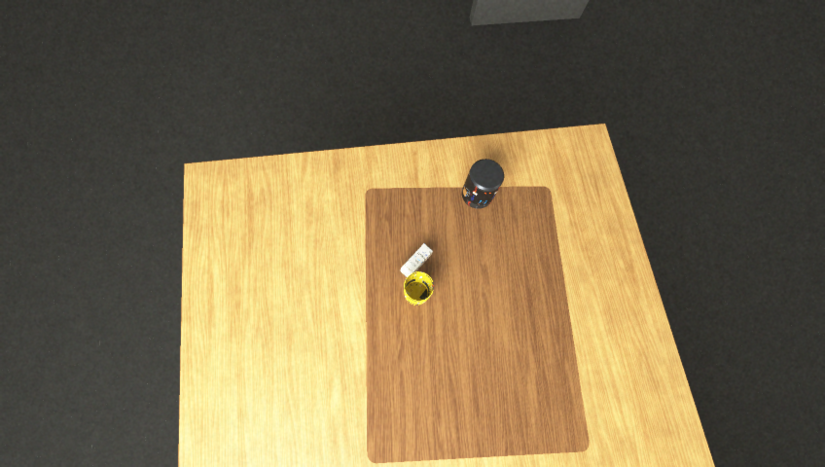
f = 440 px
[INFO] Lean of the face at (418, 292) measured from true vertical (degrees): 90
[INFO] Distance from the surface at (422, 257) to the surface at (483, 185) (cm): 19.7
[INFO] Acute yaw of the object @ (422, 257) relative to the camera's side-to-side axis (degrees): 49
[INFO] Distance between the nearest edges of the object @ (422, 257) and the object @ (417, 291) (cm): 0.7
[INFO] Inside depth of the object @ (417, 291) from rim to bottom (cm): 7.0
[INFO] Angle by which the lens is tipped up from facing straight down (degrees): 19
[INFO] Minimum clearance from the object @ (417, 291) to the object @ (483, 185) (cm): 20.8
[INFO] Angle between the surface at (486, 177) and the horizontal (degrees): 0
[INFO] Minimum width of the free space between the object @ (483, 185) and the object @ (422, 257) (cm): 14.5
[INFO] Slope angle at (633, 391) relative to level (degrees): 0
